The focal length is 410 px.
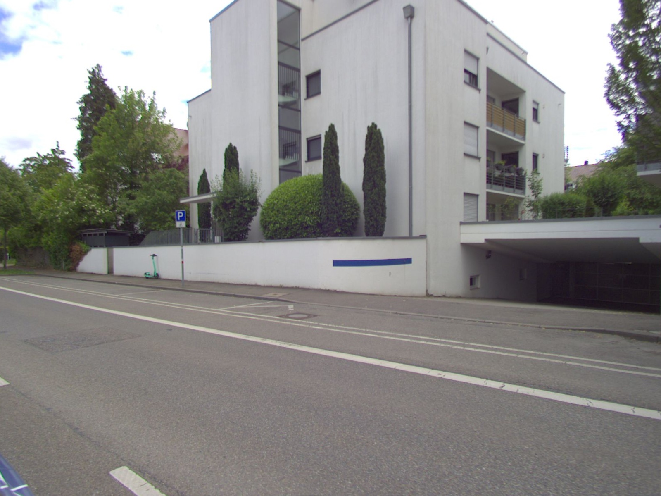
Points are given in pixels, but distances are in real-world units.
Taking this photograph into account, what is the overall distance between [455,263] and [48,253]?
97.1ft

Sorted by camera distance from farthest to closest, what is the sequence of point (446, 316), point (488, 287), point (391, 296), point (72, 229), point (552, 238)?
point (72, 229)
point (488, 287)
point (552, 238)
point (391, 296)
point (446, 316)

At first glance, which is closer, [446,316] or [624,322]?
[624,322]

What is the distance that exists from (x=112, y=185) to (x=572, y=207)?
27.3 m

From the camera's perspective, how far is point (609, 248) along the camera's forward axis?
1535cm

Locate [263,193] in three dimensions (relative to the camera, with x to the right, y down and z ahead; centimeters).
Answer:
(-304, -239, 1857)

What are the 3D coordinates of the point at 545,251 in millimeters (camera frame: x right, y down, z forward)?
(9102, 167, 17900)

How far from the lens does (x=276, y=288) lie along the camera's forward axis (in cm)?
1433

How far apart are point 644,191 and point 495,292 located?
2174cm

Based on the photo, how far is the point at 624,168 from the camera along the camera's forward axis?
3273 cm

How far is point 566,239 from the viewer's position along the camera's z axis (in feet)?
47.4

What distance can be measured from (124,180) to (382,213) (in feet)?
72.6

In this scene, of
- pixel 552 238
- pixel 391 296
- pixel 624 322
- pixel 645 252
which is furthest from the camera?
pixel 645 252

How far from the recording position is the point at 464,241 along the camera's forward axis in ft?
54.9

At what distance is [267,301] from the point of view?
12339mm

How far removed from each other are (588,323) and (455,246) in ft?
29.5

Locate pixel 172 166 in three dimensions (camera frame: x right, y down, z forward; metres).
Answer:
(-12.32, -6.13, 31.58)

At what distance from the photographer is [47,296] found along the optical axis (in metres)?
14.6

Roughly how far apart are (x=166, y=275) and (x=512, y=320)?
15.8 metres

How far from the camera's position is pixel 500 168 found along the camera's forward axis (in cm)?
2024

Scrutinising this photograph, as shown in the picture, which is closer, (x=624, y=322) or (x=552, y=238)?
(x=624, y=322)

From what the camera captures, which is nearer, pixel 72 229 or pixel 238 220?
pixel 238 220

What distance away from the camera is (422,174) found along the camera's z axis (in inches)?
592
